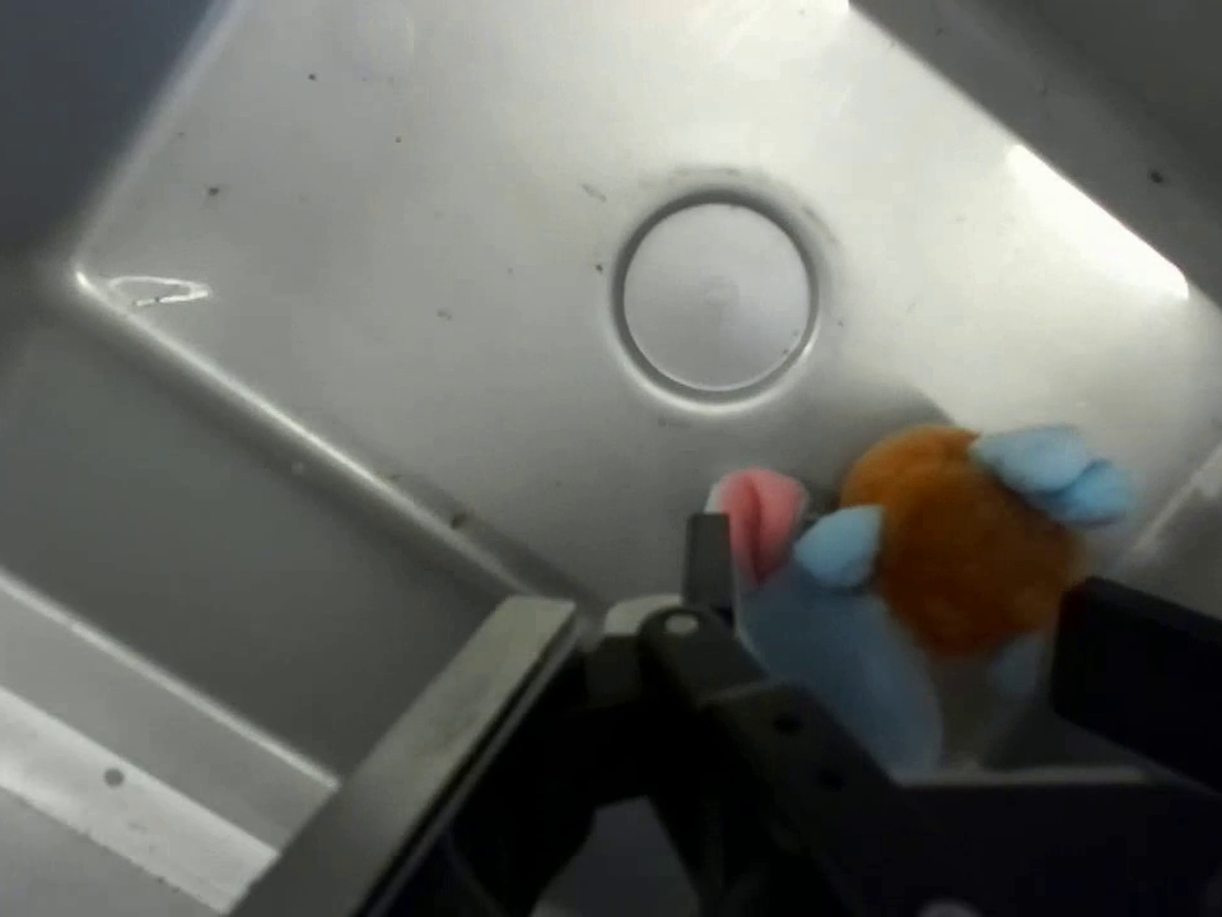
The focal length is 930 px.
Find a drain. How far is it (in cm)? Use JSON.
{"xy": [714, 282], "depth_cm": 18.7}
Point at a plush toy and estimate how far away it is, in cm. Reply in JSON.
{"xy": [923, 577], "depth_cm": 15.8}
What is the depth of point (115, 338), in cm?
18.2
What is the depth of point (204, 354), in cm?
18.6
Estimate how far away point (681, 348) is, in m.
0.19
